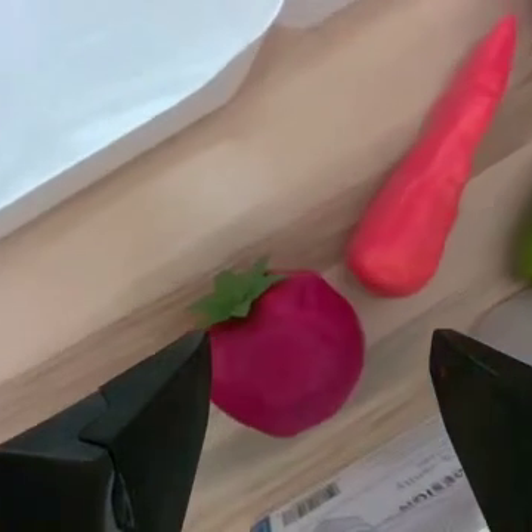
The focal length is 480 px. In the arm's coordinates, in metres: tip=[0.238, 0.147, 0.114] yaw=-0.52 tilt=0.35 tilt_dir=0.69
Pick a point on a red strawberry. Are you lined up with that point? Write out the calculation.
Red strawberry: pixel (287, 352)
Going straight down, the gripper lands at: (284, 320)
Offset right in the image ≈ 0.001 m
Offset up in the image ≈ -0.011 m
Image right, in the arm's axes = (cos(yaw), sin(yaw)) = (cos(-0.52), sin(-0.52)) = (0.868, -0.497)
Image up, in the arm's axes = (-sin(yaw), cos(yaw)) = (0.497, 0.868)
Move = offset right × image right + offset up × image up = 0.001 × (0.868, -0.497) + (-0.011) × (0.497, 0.868) = (-0.005, -0.010) m
New position = tip + move = (0.238, 0.147) + (-0.005, -0.010) = (0.233, 0.137) m
Distance to move = √((-0.005)² + (-0.010)²) = 0.011 m
Lined up (within 0.02 m)? 0.011 < 0.02, so yes
